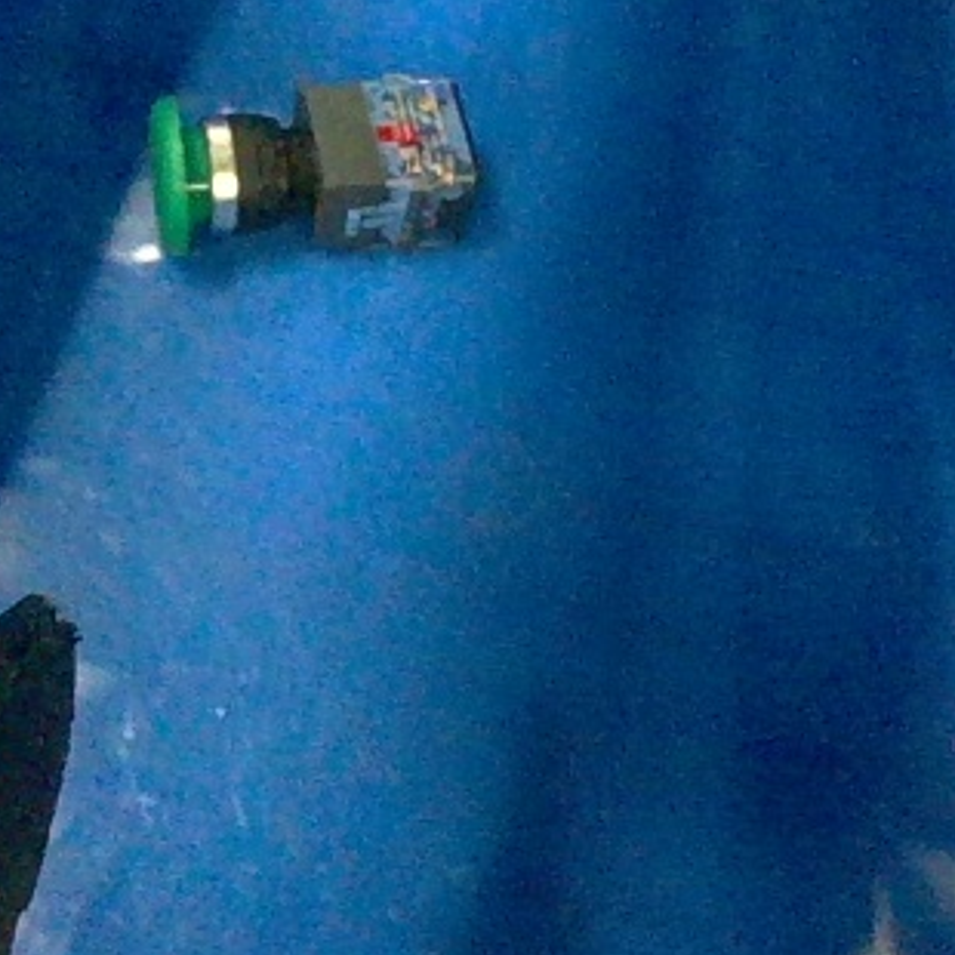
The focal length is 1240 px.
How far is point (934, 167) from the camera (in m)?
0.390
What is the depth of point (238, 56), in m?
0.363
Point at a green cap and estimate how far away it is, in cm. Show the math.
Location: (183, 183)
Endpoints: (173, 99), (188, 252)
Span in pixels = √((188 − 173)² + (252 − 99)²) = 154 px
True span ≈ 3.9 cm
Distance = focal length × true span / span in pixels = 1240 × 3.9 / 154 = 31.4 cm
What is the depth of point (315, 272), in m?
0.331
